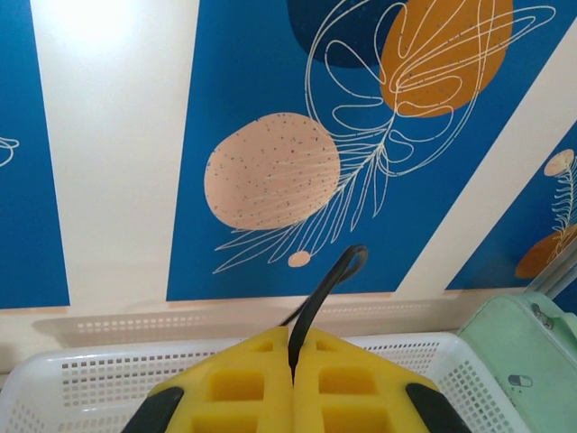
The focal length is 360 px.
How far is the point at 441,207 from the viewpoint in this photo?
0.556m

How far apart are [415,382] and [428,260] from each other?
2.042ft

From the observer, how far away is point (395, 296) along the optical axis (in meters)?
0.690

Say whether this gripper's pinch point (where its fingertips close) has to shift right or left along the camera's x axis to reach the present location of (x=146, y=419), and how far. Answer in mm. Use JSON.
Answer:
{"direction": "left", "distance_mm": 24}

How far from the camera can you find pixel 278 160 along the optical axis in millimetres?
421

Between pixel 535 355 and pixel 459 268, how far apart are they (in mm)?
186

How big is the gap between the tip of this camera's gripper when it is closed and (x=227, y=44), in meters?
0.309

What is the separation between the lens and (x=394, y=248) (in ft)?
1.943

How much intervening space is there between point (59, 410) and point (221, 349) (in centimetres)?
22.3

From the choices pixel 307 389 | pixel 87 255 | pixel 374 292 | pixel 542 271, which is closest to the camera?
pixel 307 389

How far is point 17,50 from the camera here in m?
0.287

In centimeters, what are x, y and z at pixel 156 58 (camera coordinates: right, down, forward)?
(-12.0, -14.2, 31.8)

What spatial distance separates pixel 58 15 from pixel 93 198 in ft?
0.590

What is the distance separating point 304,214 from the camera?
48.8cm

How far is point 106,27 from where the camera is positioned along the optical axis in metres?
0.293

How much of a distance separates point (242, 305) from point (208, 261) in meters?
0.121

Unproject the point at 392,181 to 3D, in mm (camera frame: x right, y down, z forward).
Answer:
(144, -48, 494)

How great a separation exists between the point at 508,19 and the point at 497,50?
0.103ft

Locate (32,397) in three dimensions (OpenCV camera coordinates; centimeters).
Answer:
(-31.0, 22.0, 42.6)

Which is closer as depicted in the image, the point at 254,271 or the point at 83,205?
the point at 83,205

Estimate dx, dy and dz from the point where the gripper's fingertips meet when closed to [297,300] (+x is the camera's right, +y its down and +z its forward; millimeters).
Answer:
(14, 111, 519)

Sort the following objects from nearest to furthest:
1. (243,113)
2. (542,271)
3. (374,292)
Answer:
1. (243,113)
2. (374,292)
3. (542,271)

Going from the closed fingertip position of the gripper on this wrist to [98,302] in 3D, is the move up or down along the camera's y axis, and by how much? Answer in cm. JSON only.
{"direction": "down", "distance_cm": 8.5}

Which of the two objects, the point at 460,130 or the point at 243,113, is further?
the point at 460,130

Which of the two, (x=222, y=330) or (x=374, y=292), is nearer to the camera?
(x=222, y=330)

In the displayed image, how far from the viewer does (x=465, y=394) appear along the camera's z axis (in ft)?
2.037

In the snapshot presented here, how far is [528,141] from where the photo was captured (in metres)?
0.514
